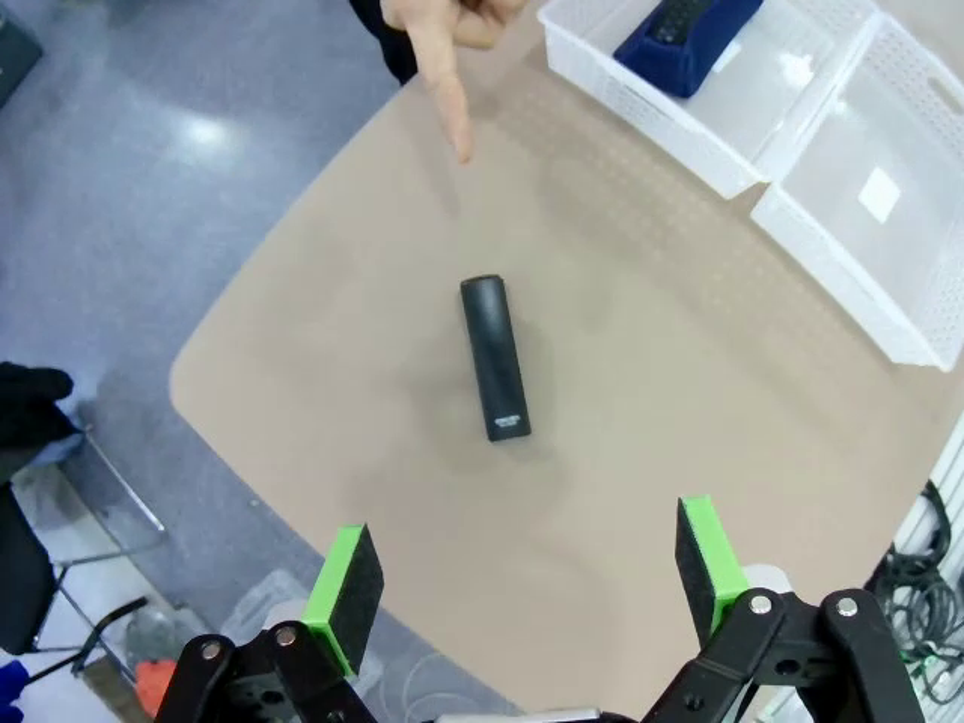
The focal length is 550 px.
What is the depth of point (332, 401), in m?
0.411
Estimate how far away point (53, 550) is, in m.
1.320
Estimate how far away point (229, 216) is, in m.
1.374
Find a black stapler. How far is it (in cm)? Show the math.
Position in the image: (496, 360)
Edge pixels: (479, 275), (509, 438)
Span in pixels = √((509 − 479)² + (438 − 275)²) = 166 px
Actual span ≈ 11.1 cm
Depth = focal length × actual span ÷ span in pixels = 550 × 11.1 ÷ 166 = 36.8 cm
